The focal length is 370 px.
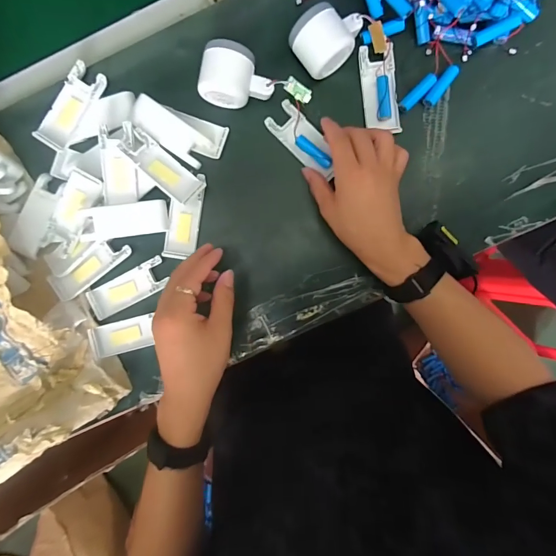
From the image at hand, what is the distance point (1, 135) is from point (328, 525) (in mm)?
563

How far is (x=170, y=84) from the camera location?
1.522 ft

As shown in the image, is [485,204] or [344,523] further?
[485,204]

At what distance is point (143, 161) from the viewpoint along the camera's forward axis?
423mm

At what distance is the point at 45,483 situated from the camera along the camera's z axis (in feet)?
2.91

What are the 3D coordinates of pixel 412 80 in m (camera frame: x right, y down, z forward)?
(0.160, -0.236, 0.439)

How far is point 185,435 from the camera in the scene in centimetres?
35.0

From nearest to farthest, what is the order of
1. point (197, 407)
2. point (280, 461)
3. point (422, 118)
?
point (197, 407) → point (280, 461) → point (422, 118)

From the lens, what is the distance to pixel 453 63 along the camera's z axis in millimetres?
427

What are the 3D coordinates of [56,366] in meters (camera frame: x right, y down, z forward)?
(-0.271, 0.107, 0.444)

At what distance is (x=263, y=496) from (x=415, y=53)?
20.39 inches

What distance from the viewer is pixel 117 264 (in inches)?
17.84

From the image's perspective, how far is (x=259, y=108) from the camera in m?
0.44

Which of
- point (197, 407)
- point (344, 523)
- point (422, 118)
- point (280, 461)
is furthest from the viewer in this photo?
point (422, 118)

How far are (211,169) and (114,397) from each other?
0.30 meters

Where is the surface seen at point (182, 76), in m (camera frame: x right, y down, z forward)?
(-0.123, -0.261, 0.464)

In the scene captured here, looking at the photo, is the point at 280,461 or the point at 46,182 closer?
the point at 280,461

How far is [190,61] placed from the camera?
459 mm

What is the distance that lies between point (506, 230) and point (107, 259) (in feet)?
1.61

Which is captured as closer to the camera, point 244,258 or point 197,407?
point 197,407

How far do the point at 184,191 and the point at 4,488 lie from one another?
0.85 meters

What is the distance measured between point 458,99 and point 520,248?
37.4cm

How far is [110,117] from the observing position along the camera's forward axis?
1.426 ft
